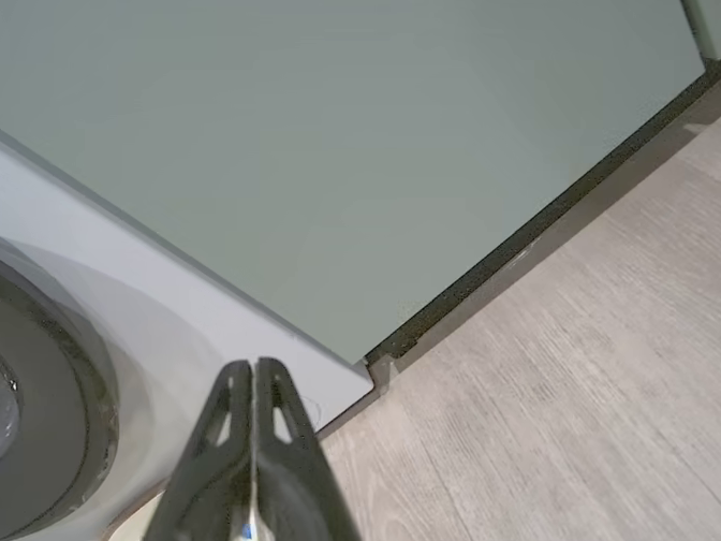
[request] Depth reading at the spot at pixel x=203, y=243 (inches)?
[reply] 16.9
[request] What distance is the spot at pixel x=624, y=98 from the camera at (inches)?
[reply] 19.9
[request] What depth would a depth sensor at the camera report for the spot at pixel x=658, y=201 (inches)?
[reply] 22.9
[request] I'm wondering how far the spot at pixel x=658, y=201 is from the spot at pixel x=50, y=148. Answer in inches.
[reply] 22.0
[request] Would the spot at pixel x=692, y=329 be more than 12 inches from the camera in this shot?
[reply] Yep.
[request] At what distance from the camera does the spot at pixel x=567, y=360 appear (inches)?
[reply] 21.3
[request] Please identify which of the spot at pixel x=50, y=148 and the spot at pixel x=565, y=310 is nearest the camera.
[reply] spot at pixel x=50, y=148
